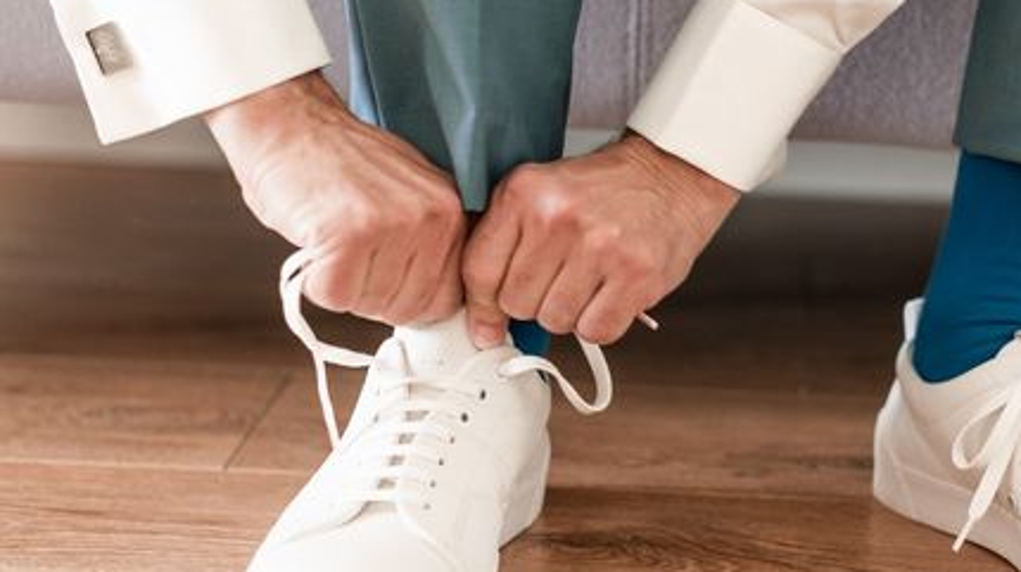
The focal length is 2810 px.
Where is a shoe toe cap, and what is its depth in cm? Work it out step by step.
Position in the image: (357, 563)
Endpoints: (252, 563), (452, 563)
Apparent size = 452 - 252 = 200 px
Physical size ~ 8.7 cm
Distance = focal length * physical size / apparent size = 2810 * 8.7 / 200 = 122.2 cm
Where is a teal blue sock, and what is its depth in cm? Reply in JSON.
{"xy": [1005, 262], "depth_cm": 140.4}
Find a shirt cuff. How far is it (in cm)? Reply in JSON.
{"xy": [186, 22], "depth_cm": 125.2}
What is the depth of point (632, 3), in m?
1.527
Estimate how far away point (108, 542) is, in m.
1.329
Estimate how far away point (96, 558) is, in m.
1.307
